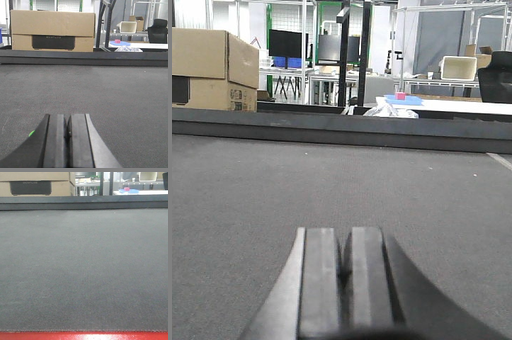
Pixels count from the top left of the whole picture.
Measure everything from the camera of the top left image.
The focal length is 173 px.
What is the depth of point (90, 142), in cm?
8.4
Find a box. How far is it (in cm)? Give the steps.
Position in the image: (52, 30)
Edge pixels: (52, 51), (53, 11)
Size in pixels = sqrt((53 - 52)^2 + (51 - 11)^2) = 40 px
Real size: about 21.1 cm
Depth = focal length * real size / size in pixels = 173 * 21.1 / 40 = 91.3 cm
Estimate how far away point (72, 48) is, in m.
0.97
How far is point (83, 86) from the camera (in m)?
0.66
